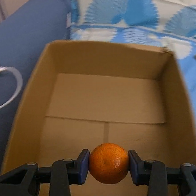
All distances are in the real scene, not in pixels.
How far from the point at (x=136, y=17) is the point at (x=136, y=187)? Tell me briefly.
542 mm or so.
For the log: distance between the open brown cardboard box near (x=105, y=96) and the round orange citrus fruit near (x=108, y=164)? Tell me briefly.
About 276 mm apart.
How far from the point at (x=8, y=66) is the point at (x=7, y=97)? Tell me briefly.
Around 77 mm, point to point.
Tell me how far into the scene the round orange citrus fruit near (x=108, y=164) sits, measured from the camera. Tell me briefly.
117 mm or so.
